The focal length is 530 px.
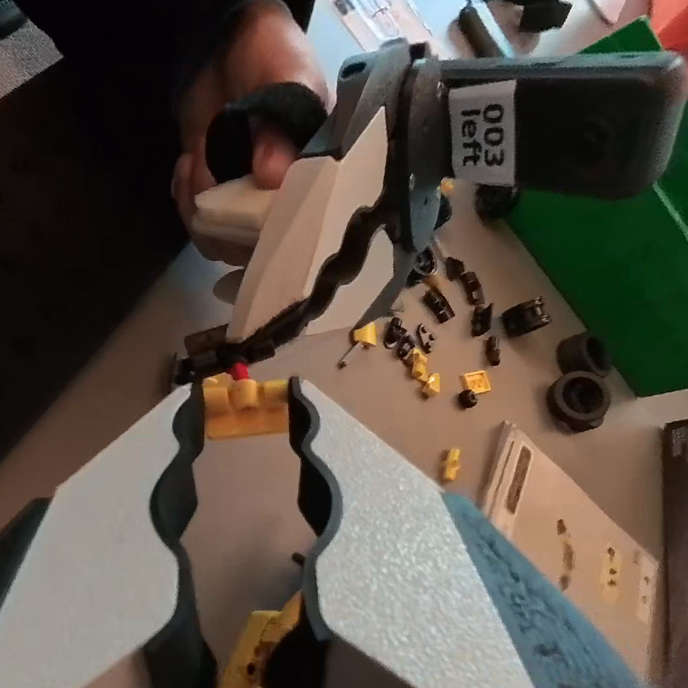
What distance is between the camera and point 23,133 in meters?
0.236

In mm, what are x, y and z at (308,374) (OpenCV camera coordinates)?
(-24, 21, 321)

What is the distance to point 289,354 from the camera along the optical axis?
0.318m

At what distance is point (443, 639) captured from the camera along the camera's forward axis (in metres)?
0.067

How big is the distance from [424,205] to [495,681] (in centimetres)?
21.5

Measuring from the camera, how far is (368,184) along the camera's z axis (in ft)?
0.653

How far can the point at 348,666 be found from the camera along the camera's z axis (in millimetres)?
63

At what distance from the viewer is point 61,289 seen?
0.223 m

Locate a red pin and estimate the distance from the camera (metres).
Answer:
(240, 372), 0.149 metres

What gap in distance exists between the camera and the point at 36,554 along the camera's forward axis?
0.070 m

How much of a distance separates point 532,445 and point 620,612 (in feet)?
0.468

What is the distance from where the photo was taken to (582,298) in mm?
541

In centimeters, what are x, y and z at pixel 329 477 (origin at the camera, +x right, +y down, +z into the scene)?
(-0.3, 2.5, 9.7)

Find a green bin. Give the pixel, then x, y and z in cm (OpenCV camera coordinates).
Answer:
(685,289), at (26.2, -3.3, 49.4)
